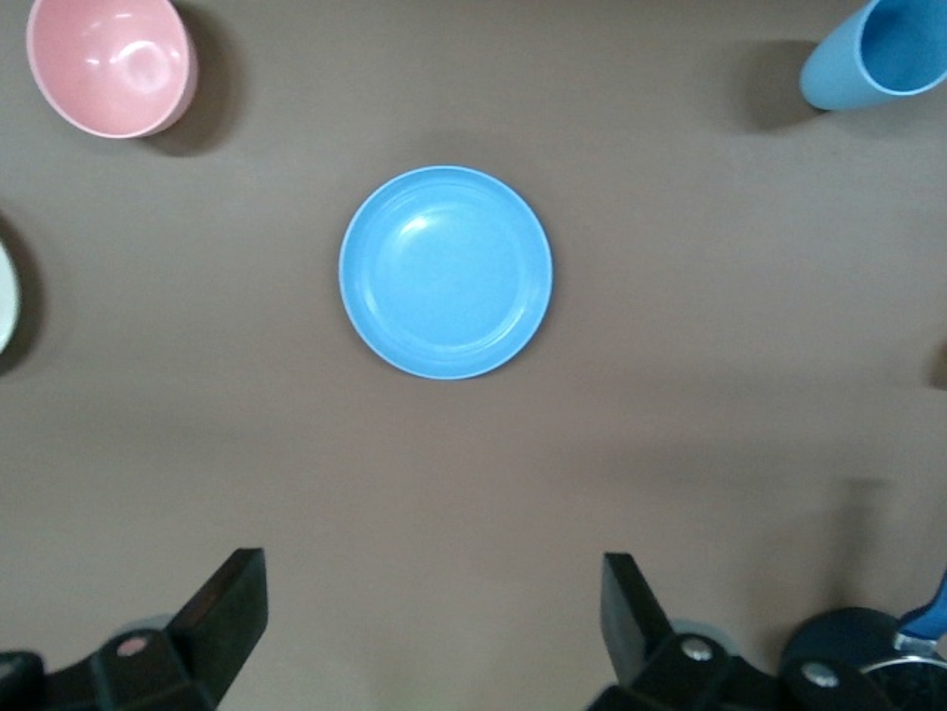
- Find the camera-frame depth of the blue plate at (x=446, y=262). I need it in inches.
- about 21.7 inches
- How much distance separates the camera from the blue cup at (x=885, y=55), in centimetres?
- about 48.4 centimetres
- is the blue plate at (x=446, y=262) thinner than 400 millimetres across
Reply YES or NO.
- YES
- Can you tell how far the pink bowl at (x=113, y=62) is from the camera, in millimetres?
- about 523 millimetres
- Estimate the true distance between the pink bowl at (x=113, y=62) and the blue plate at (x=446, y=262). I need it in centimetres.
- about 35.6 centimetres
